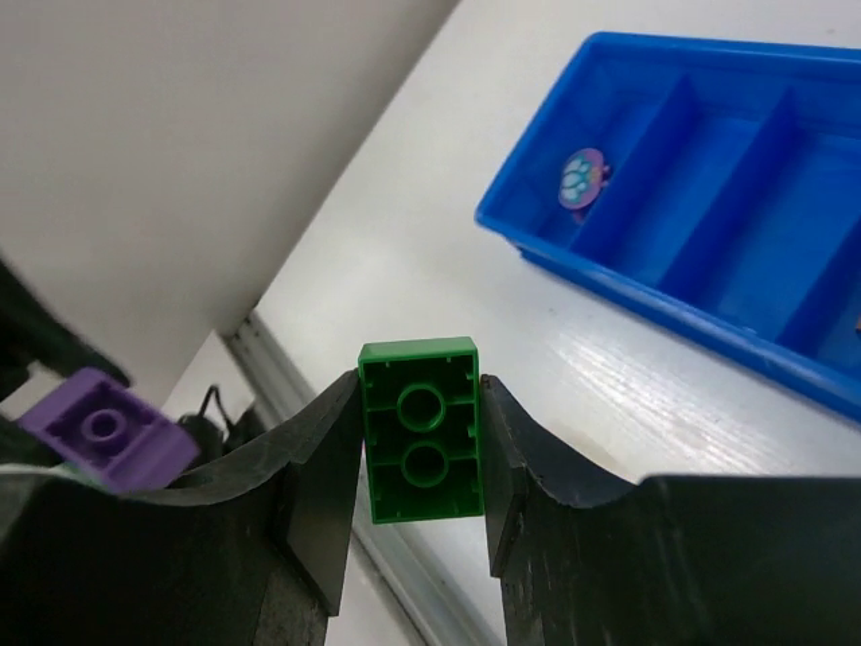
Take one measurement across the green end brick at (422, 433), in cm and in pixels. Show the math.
Actual size: about 5.0 cm
Edge pixels: (417, 341), (428, 519)
Size in pixels = sqrt((428 - 417)^2 + (519 - 341)^2) = 178 px
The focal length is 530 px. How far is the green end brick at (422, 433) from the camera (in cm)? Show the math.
Distance from the camera = focal length * actual size / size in pixels = 530 * 5.0 / 178 = 14.9 cm
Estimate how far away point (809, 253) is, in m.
0.371
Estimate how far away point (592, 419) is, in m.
0.429
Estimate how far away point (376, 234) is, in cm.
68.4
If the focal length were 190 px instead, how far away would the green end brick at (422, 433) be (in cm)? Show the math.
Distance from the camera = focal length * actual size / size in pixels = 190 * 5.0 / 178 = 5.3 cm
